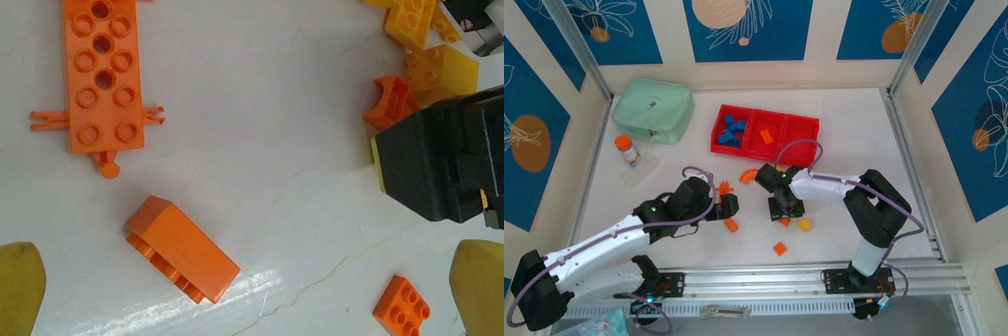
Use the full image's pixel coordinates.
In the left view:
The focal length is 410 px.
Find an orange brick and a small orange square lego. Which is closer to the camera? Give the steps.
Orange brick: at (182, 249), depth ≈ 17.6 cm
Small orange square lego: at (401, 310), depth ≈ 26.1 cm
Comparison: 17.6 < 26.1
Closer: orange brick
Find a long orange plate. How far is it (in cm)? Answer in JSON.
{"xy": [99, 49], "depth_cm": 18.6}
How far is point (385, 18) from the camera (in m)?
0.29
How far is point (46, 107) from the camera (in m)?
0.18
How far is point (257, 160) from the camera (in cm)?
23.4
